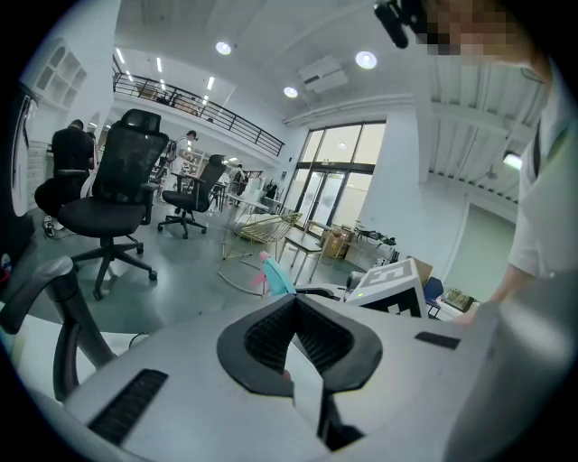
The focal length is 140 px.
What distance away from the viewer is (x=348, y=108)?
314.2cm

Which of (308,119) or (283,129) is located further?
(283,129)

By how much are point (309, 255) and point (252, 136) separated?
497.4 centimetres

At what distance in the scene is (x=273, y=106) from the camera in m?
4.46

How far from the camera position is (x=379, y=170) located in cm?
275.3

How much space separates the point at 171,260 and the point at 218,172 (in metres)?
1.11

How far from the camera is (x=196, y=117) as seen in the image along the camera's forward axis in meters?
3.01

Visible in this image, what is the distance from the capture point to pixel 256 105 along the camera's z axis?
4223mm

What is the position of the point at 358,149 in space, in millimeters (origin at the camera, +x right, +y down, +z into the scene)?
(1993, -2364, 3427)

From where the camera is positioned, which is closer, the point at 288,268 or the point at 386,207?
the point at 288,268

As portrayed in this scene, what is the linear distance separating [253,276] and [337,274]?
4.572ft

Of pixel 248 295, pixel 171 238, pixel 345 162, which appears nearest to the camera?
pixel 248 295

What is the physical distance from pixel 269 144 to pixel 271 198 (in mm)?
2397

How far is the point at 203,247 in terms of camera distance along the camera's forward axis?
4.411 feet

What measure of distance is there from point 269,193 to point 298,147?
214.7 cm

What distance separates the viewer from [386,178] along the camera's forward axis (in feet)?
8.64

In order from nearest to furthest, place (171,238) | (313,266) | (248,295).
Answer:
1. (248,295)
2. (171,238)
3. (313,266)

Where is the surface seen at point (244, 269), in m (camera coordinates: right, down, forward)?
(-0.462, 0.394, 1.279)

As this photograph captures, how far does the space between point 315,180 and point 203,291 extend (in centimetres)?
440.7

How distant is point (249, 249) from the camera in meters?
1.75

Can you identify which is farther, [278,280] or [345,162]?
[345,162]

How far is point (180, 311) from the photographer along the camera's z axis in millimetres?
589

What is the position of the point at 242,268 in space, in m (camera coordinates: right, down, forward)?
(-0.482, 0.387, 1.283)
